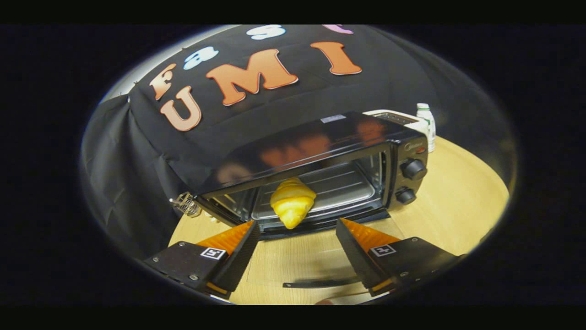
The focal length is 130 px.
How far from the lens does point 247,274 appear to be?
189 mm

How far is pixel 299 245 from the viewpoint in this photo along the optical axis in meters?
0.217

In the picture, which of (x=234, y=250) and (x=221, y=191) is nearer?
(x=234, y=250)

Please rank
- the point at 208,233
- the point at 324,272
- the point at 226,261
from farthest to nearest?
the point at 208,233 → the point at 324,272 → the point at 226,261

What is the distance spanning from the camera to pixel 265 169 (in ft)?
0.514

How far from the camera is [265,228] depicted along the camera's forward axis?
0.827 ft

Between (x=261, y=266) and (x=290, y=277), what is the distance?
0.070 metres

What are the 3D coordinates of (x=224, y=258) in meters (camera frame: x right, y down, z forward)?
(-0.040, 0.060, 0.066)

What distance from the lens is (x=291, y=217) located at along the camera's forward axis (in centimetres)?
21.7

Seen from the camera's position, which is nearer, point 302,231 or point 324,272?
point 324,272

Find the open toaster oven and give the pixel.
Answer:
(320,174)

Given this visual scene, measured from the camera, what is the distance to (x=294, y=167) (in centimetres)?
13.6

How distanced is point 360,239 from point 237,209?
259 mm

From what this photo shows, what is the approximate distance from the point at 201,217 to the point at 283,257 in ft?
1.290

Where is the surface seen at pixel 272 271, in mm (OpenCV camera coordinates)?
(-15, 189, 185)

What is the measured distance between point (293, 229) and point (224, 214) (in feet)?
0.479

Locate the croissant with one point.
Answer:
[293,208]

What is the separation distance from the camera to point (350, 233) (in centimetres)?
9.7

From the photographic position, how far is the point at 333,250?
17.6 cm
